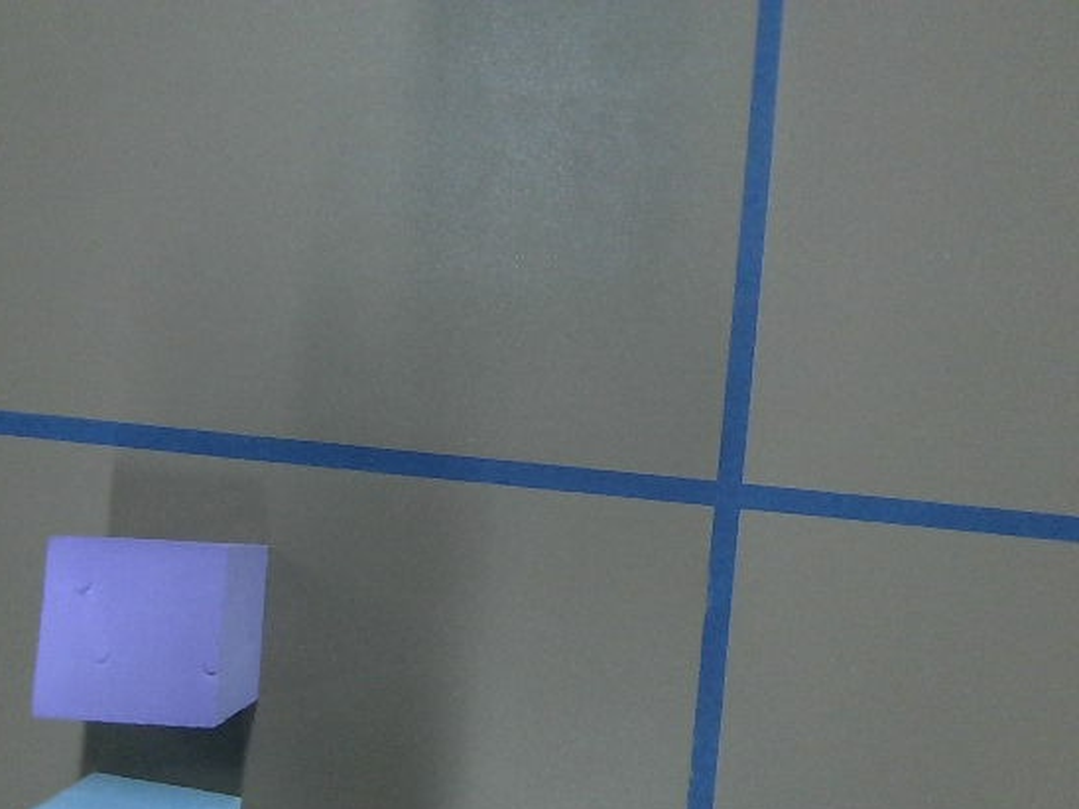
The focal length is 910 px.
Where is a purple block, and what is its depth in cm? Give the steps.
Location: (148, 640)
Opposite edges: (41, 626), (261, 638)
Apparent size = √((261 - 41)² + (638 - 626)²) = 220 px
Real size ≈ 7.9 cm
Distance from the camera = focal length × real size / apparent size = 910 × 7.9 / 220 = 32.7 cm
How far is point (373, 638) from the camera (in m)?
0.358
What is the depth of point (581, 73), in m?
0.374
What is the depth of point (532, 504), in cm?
36.1
